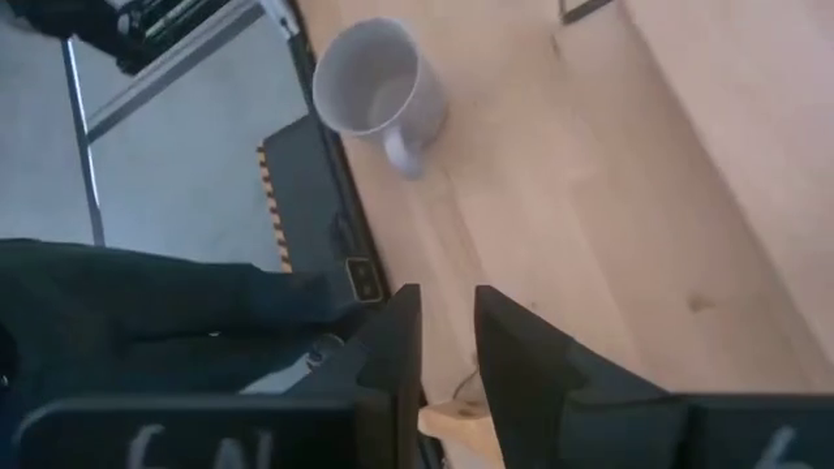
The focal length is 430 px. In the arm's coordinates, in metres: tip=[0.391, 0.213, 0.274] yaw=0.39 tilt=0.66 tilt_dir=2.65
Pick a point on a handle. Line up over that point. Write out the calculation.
Handle: pixel (407, 160)
Spot straight below the gripper: (579, 296)
Offset right in the picture ≈ -0.118 m
Offset up in the picture ≈ 0.109 m
Picture right, in the arm's axes = (cos(yaw), sin(yaw)) = (cos(0.39), sin(0.39)) = (0.925, 0.380)
Picture up, in the arm's axes = (-sin(yaw), cos(yaw)) = (-0.380, 0.925)
Move = offset right × picture right + offset up × picture up = -0.118 × (0.925, 0.380) + 0.109 × (-0.380, 0.925) = (-0.151, 0.056) m
New position = tip + move = (0.391, 0.213) + (-0.151, 0.056) = (0.240, 0.269) m
Distance to move = √((-0.151)² + 0.056²) = 0.161 m
Lined up before moving (within 0.02 m)? 0.161 ≥ 0.02, so no
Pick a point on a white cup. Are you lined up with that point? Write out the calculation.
White cup: pixel (378, 90)
Spot straight below the gripper: (579, 296)
Offset right in the picture ≈ -0.185 m
Offset up in the picture ≈ 0.210 m
Picture right, in the arm's axes = (cos(yaw), sin(yaw)) = (cos(0.39), sin(0.39)) = (0.925, 0.380)
Picture up, in the arm's axes = (-sin(yaw), cos(yaw)) = (-0.380, 0.925)
Move = offset right × picture right + offset up × picture up = -0.185 × (0.925, 0.380) + 0.210 × (-0.380, 0.925) = (-0.251, 0.124) m
New position = tip + move = (0.391, 0.213) + (-0.251, 0.124) = (0.140, 0.337) m
Distance to move = √((-0.251)² + 0.124²) = 0.280 m
Lined up (within 0.02 m)? 0.280 ≥ 0.02, so no
